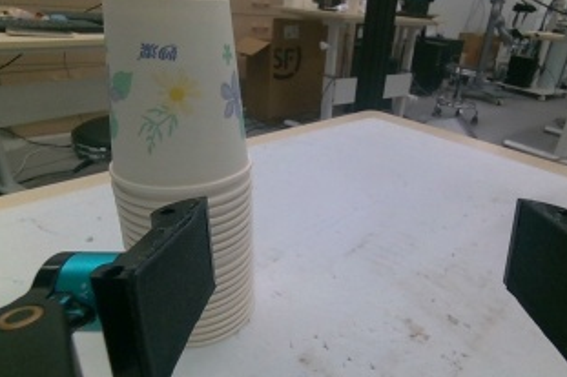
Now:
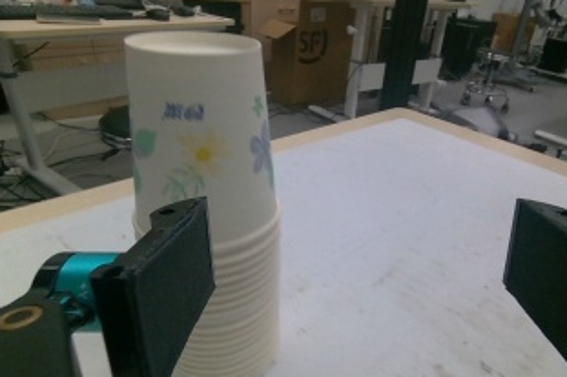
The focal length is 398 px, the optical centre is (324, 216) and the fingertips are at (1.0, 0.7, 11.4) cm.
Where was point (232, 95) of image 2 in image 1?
[203, 38]
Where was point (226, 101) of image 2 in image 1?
[198, 43]
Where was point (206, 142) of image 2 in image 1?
[180, 82]
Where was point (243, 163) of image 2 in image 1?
[214, 105]
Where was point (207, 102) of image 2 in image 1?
[180, 43]
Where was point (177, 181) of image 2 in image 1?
[152, 120]
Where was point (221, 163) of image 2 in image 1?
[194, 103]
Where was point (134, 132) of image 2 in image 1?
[110, 76]
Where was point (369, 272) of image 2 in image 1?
[341, 244]
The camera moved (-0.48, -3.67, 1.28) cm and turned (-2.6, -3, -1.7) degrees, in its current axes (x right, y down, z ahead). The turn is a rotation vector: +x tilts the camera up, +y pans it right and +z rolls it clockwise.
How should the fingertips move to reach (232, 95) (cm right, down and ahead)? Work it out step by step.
Match in image 1: (203, 38)
Lens distortion: small
Without the rotation = (203, 38) rotated by (2.6, 3, 1.7) degrees = (229, 15)
Disparity in y = 15 − 95 = -80 px
Pixels from centre = 15 − 216 = -201 px
Depth = (focal length × move down − pixels from centre × move ahead) / disparity = (398 × (-3.67) − (-201) × 1.28) / (-80) = (-1460.66 − (-257.28)) / (-80) = -1203.38 / (-80) = 15.0 cm
Right of the camera = (x − centre x) × depth / focal length = (232 − 324) × 15.0 / 398 = -3.5 cm
Down from the camera = (y − centre y) × depth / focal length = (95 − 216) × 15.0 / 398 = -4.6 cm
From the fingertips = (right, down, depth) − fingertips = (-3.5, -4.6, 15.0) − (1.0, 0.7, 11.4) = (-4.5, -5.3, 3.6) cm
Is that point where the fingertips would close? no
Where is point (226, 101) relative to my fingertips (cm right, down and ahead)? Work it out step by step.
Match in image 1: (198, 43)
Lens distortion: small
Without the rotation = (198, 43) rotated by (2.6, 3, 1.7) degrees = (224, 20)
Disparity in y = 20 − 101 = -81 px
Pixels from centre = 20 − 216 = -196 px
Depth = (focal length × move down − pixels from centre × move ahead) / disparity = (398 × (-3.67) − (-196) × 1.28) / (-81) = (-1460.66 − (-250.88)) / (-81) = -1209.78 / (-81) = 14.9 cm
Right of the camera = (x − centre x) × depth / focal length = (226 − 324) × 14.9 / 398 = -3.7 cm
Down from the camera = (y − centre y) × depth / focal length = (101 − 216) × 14.9 / 398 = -4.3 cm
From the fingertips = (right, down, depth) − fingertips = (-3.7, -4.3, 14.9) − (1.0, 0.7, 11.4) = (-4.7, -5.0, 3.5) cm
Is that point where the fingertips would close? no
